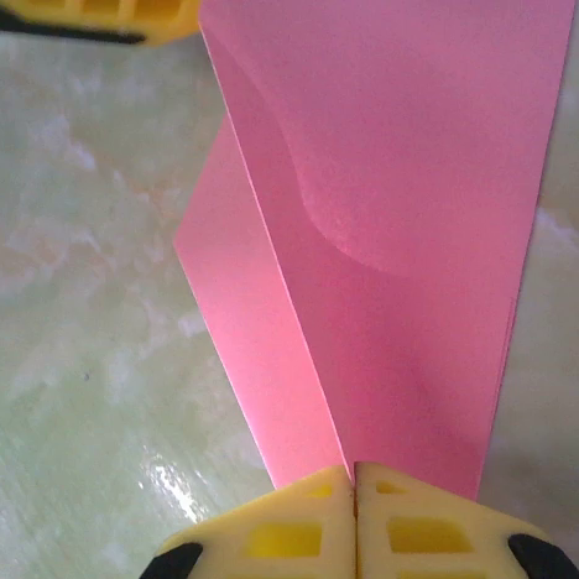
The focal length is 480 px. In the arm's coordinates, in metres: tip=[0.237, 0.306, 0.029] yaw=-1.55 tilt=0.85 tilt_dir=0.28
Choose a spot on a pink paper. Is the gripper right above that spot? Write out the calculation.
Pink paper: pixel (392, 120)
Going straight down, the gripper lands at: (374, 486)
Error right in the picture ≈ 0.011 m
Error up in the picture ≈ 0.097 m
Picture right, in the arm's axes = (cos(yaw), sin(yaw)) = (cos(-1.55), sin(-1.55)) = (0.021, -1.000)
Picture up, in the arm's axes = (-sin(yaw), cos(yaw)) = (1.000, 0.021)
Move = error right × picture right + error up × picture up = 0.011 × (0.021, -1.000) + 0.097 × (1.000, 0.021) = (0.097, -0.009) m
New position = tip + move = (0.237, 0.306) + (0.097, -0.009) = (0.334, 0.297) m
Length of the move = √(0.097² + (-0.009)²) = 0.097 m
Lined up (within 0.02 m)? 0.097 ≥ 0.02, so no
